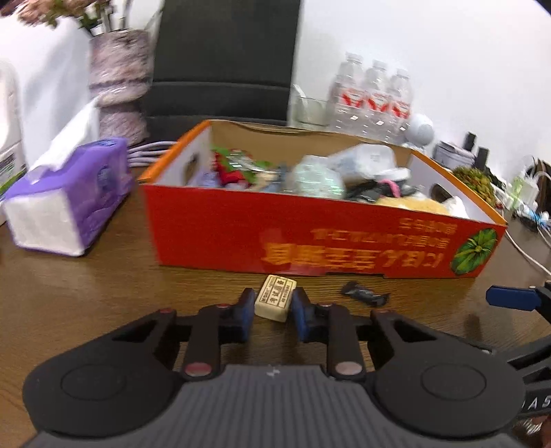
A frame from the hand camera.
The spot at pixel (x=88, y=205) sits 18 cm from the camera.
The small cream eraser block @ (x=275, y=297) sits 15 cm from the camera.
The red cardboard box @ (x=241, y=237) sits 17 cm from the camera.
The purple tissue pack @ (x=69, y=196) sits 15 cm from the camera.
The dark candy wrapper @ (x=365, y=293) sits 18 cm from the camera.
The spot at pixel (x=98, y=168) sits 19 cm from the camera.
